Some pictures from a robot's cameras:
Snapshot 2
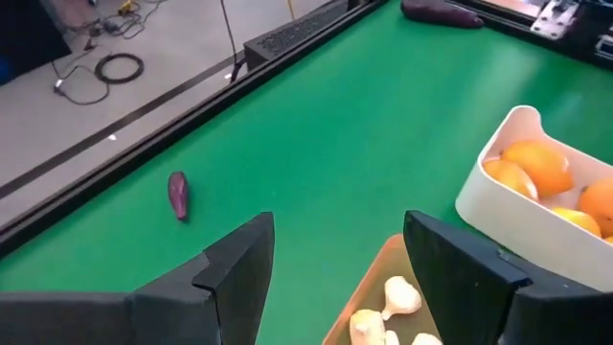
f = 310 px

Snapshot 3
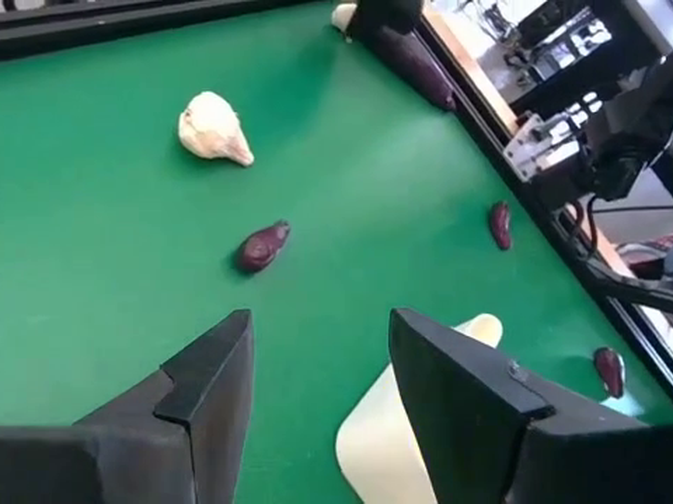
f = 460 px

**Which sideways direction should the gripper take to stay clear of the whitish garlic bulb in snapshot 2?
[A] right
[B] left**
B

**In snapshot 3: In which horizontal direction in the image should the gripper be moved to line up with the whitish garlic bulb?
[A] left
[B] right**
A

